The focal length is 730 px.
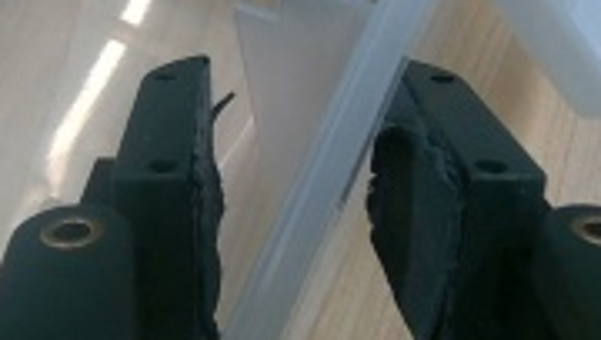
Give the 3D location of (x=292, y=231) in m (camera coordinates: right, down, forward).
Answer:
(-0.001, 0.007, 0.086)

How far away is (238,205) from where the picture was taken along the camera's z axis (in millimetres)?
180

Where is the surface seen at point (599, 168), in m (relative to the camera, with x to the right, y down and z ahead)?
(0.073, -0.001, 0.184)

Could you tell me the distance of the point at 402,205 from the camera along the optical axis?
0.320 ft

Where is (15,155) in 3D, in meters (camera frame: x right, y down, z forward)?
(-0.075, -0.004, 0.186)

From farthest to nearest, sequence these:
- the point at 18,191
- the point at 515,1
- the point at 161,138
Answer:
the point at 18,191, the point at 515,1, the point at 161,138

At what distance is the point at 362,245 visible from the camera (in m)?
0.176

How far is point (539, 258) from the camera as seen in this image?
7.8 cm

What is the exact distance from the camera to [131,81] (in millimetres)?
193

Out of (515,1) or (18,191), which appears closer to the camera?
(515,1)

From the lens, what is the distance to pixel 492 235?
3.23 inches

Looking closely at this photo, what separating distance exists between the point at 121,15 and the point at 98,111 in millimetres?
31

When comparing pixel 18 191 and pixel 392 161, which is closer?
pixel 392 161

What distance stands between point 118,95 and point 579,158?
0.119 meters

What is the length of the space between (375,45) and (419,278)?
0.030m

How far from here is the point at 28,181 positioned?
0.183 metres

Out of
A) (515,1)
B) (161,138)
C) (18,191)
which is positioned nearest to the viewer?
(161,138)

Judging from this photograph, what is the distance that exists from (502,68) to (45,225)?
14.8cm

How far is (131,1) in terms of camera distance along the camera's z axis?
0.203 meters

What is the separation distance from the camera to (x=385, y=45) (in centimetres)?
8.4

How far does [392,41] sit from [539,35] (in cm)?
4.6
